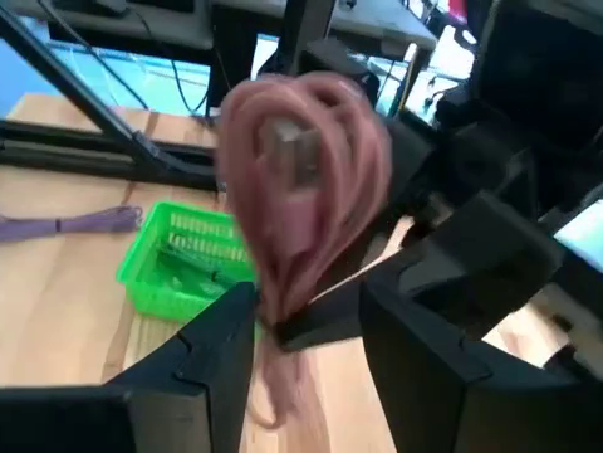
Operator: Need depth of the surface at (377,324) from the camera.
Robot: 3.6in
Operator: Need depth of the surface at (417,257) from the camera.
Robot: 5.0in
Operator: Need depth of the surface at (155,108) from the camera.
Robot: 25.3in
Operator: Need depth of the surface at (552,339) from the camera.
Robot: 19.4in
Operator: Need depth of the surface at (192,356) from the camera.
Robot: 2.5in
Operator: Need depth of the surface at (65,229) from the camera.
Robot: 16.6in
